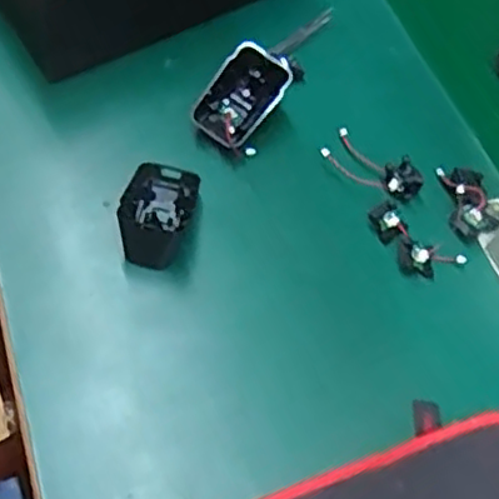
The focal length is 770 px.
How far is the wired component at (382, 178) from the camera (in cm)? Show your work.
Edge pixels: (321, 147), (418, 194)
Actual size ≈ 7.5 cm
Apparent size = √((418 − 321)² + (194 − 147)²) = 108 px
Depth = focal length × actual size ÷ apparent size = 770 × 7.5 ÷ 108 = 53.5 cm
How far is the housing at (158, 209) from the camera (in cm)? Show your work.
Edge pixels: (158, 163), (158, 271)
Actual size ≈ 7.1 cm
Apparent size = 271 − 163 = 108 px
Depth = focal length × actual size ÷ apparent size = 770 × 7.1 ÷ 108 = 50.6 cm
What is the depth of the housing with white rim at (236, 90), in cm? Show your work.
Edge pixels: (273, 54), (211, 141)
Actual size ≈ 7.6 cm
Apparent size = √((273 − 211)² + (141 − 54)²) = 107 px
Depth = focal length × actual size ÷ apparent size = 770 × 7.6 ÷ 107 = 54.7 cm
